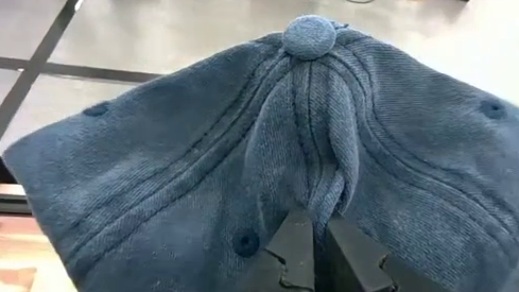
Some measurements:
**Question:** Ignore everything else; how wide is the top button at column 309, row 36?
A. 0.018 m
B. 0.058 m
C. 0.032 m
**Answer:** A

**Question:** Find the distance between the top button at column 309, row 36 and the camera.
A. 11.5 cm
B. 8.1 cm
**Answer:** A

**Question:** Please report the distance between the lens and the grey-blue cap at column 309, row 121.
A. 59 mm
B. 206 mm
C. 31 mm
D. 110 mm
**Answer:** D

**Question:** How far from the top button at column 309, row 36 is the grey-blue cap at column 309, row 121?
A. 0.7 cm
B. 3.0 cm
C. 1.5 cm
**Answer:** B

